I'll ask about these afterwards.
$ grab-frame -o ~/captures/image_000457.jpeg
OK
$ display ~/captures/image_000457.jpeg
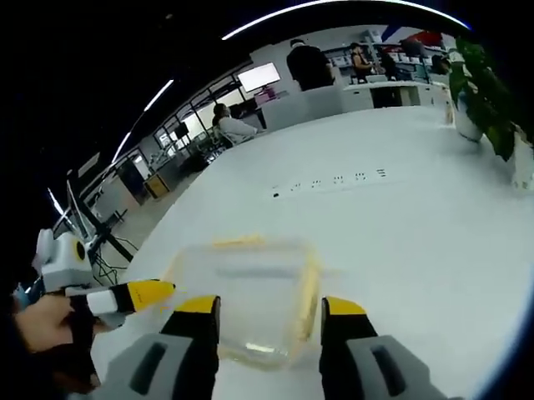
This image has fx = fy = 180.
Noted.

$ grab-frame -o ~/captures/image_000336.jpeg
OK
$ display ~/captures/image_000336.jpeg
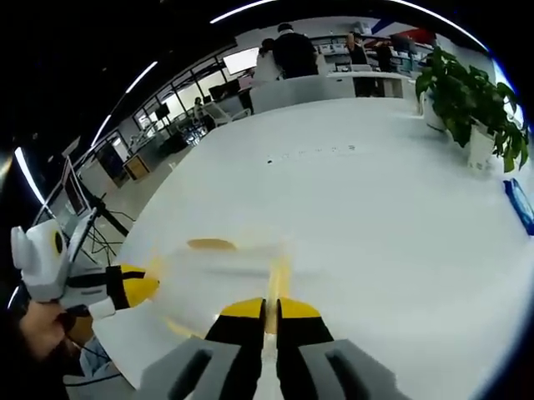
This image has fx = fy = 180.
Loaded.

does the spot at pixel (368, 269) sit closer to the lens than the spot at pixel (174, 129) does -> Yes.
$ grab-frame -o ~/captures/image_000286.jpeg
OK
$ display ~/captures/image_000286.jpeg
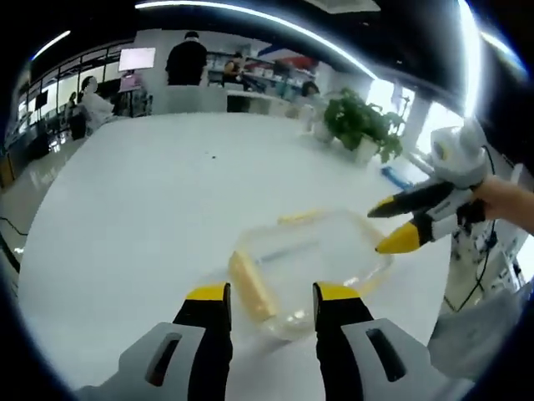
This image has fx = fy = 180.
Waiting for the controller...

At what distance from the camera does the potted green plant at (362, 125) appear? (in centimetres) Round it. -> 55
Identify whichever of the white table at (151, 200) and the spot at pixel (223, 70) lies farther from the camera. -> spot at pixel (223, 70)
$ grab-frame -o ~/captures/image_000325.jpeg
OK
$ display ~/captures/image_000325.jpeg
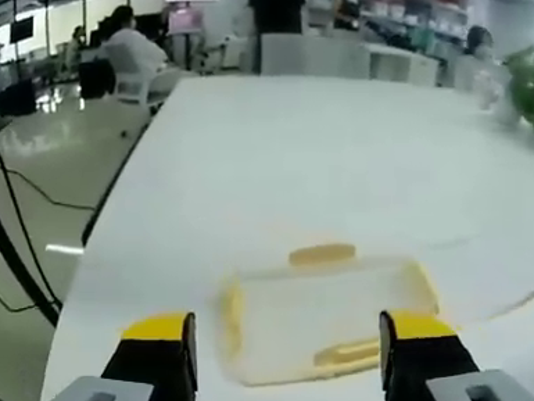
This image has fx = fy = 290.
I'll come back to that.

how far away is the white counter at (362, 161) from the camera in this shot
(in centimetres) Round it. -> 45
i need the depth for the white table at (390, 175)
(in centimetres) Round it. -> 42
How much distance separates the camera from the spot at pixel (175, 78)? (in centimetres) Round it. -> 208
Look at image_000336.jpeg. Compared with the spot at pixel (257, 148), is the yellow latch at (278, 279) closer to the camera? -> Yes.
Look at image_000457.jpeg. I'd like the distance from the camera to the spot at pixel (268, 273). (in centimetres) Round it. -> 21
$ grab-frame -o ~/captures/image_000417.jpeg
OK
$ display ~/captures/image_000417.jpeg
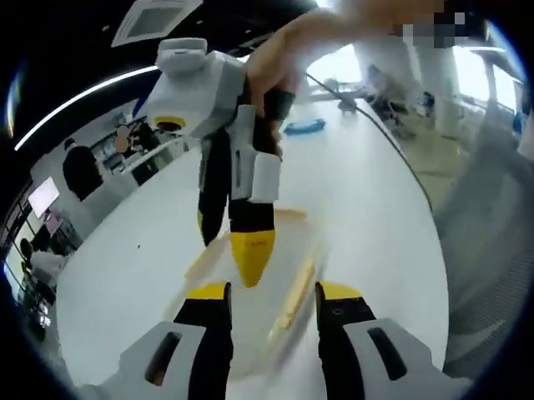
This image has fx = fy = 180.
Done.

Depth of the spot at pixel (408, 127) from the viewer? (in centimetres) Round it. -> 229
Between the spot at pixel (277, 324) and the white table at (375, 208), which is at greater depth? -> white table at (375, 208)
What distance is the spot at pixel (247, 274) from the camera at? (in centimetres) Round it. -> 12
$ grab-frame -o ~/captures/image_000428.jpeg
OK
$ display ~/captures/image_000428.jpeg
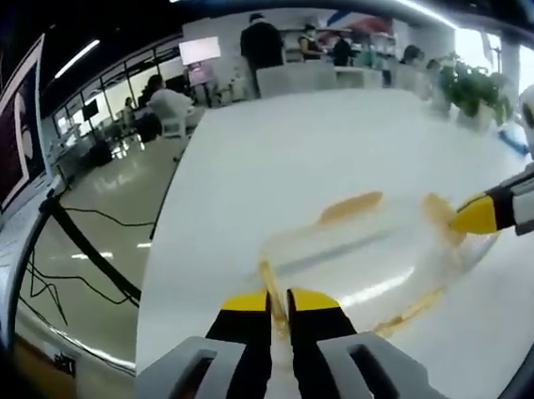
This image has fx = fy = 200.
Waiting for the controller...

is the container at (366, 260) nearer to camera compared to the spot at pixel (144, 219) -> Yes.
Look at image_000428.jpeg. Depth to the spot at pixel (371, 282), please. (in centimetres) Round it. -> 17
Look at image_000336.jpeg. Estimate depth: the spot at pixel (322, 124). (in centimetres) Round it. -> 52
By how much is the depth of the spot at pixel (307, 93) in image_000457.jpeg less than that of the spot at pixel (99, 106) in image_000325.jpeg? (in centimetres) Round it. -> 267
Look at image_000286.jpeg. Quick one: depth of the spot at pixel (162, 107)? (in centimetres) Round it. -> 70
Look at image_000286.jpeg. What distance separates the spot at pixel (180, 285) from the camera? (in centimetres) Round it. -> 16
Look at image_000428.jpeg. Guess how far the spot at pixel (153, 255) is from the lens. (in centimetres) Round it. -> 24
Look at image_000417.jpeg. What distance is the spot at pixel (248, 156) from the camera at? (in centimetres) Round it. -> 11
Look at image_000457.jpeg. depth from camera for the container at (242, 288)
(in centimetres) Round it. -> 21
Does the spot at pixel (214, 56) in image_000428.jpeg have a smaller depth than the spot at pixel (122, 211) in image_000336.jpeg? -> Yes.
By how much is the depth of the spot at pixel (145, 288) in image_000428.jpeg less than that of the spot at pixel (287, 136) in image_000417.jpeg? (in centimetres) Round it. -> 51
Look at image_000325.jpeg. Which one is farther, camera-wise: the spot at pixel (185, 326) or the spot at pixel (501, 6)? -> spot at pixel (501, 6)
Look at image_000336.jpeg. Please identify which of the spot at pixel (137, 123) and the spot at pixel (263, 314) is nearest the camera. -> spot at pixel (263, 314)
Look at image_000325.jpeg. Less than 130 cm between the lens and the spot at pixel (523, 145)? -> Yes.
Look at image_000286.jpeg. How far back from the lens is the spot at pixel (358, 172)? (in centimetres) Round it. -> 58
